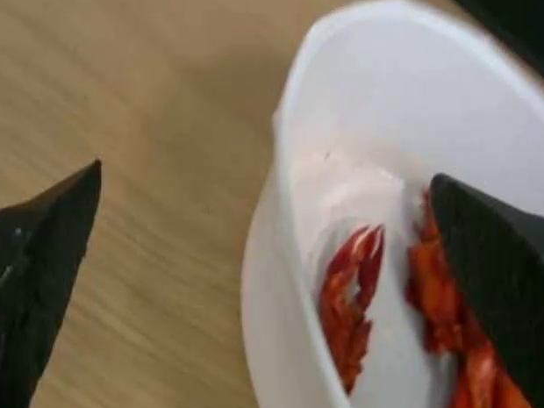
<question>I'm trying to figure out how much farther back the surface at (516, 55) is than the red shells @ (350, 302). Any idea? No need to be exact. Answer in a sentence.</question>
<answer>The additional distance from the camera to the surface at (516, 55), beyond the red shells @ (350, 302), is 26 centimetres.</answer>
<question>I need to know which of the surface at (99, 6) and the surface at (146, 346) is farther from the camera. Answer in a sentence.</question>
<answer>In terms of distance to the camera, between the surface at (99, 6) and the surface at (146, 346) the larger belongs to the surface at (99, 6).</answer>
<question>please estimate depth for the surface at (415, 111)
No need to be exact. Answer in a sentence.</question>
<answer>Seen from the camera, the surface at (415, 111) lies at a depth of 26 centimetres.</answer>
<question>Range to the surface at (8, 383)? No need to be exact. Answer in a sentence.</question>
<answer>The photo places the surface at (8, 383) at a depth of 8 centimetres.</answer>
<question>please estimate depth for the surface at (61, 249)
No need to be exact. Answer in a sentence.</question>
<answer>The surface at (61, 249) lies at roughly 10 centimetres from the camera.</answer>
